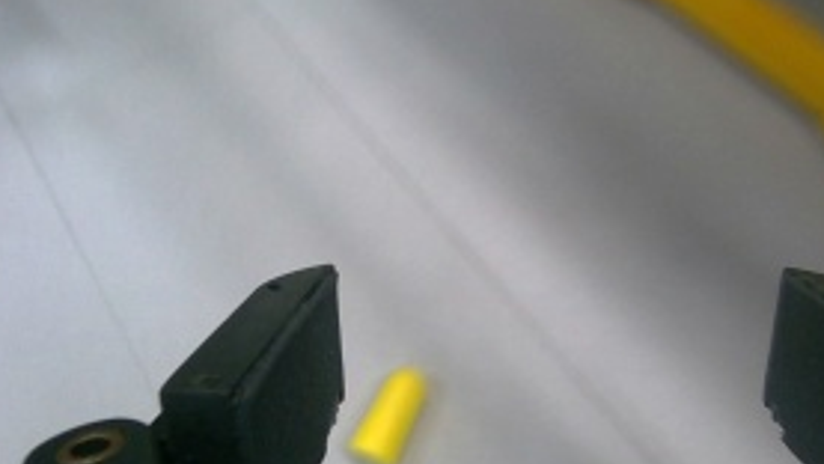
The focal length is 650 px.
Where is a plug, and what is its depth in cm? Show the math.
Position in the image: (391, 417)
Edge pixels: (370, 461), (412, 366)
Apparent size = √((412 − 370)² + (461 − 366)²) = 104 px
True size ≈ 2.5 cm
Depth = focal length × true size / apparent size = 650 × 2.5 / 104 = 15.6 cm
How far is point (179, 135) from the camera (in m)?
0.217
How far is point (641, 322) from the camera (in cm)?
17.9
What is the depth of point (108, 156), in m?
0.213
